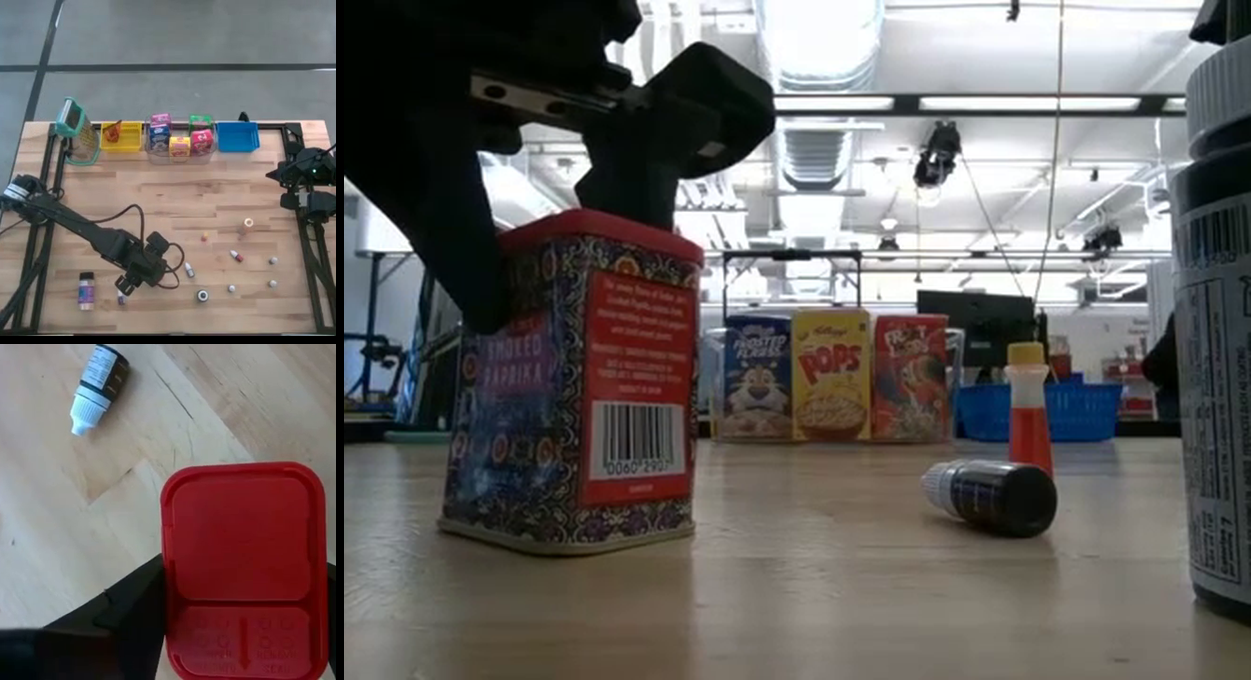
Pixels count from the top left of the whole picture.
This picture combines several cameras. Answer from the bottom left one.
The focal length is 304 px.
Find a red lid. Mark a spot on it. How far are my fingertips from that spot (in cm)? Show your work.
Where the fingertips would meet: at (239, 567), depth ~ 11.0 cm
Red lid: at (243, 546), depth ~ 8.5 cm
Forward = object depth - fingertip depth = 8.5 - 11.0 = -2.5 cm
Right of the fingertips ~ -0.1 cm
Down from the fingertips ~ -1.0 cm
Straight-line distance = sqrt(forward**2 + right**2 + down**2) = sqrt((-2.5)**2 + (-0.1)**2 + (-1.0)**2) = 2.7 cm
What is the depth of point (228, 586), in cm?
8.5
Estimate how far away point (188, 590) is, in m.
0.087
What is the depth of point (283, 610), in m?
0.084
